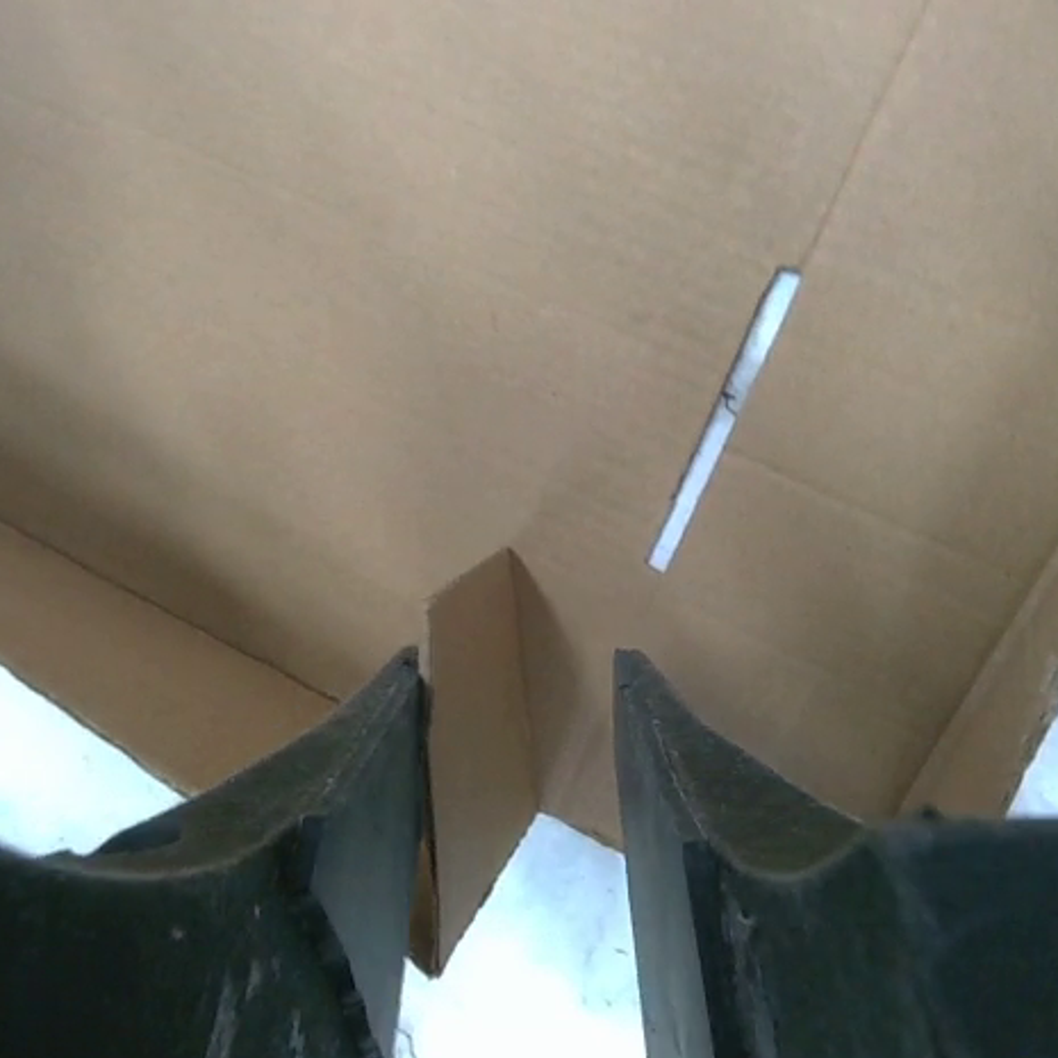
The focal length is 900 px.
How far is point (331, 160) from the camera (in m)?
0.172
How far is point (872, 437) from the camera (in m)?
0.159
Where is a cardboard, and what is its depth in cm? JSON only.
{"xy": [285, 308], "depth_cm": 18.2}
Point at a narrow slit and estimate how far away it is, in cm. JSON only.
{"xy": [786, 283], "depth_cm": 15.7}
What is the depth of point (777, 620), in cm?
17.2
